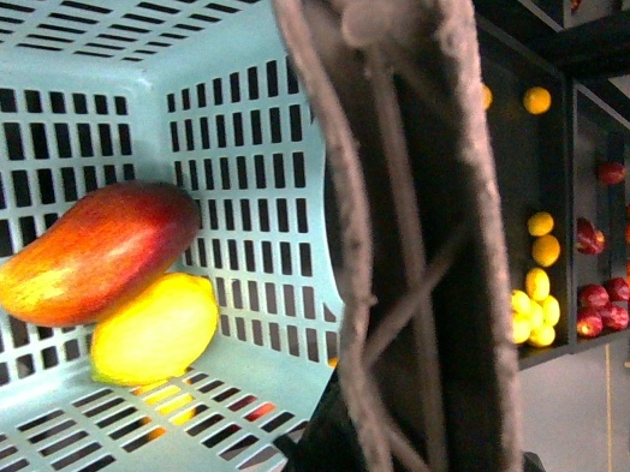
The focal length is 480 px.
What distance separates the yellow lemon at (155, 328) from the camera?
about 29.6 cm
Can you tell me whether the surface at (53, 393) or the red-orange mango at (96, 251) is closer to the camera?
the red-orange mango at (96, 251)
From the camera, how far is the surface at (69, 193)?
about 29.8 cm
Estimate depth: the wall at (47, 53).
about 28.0 cm
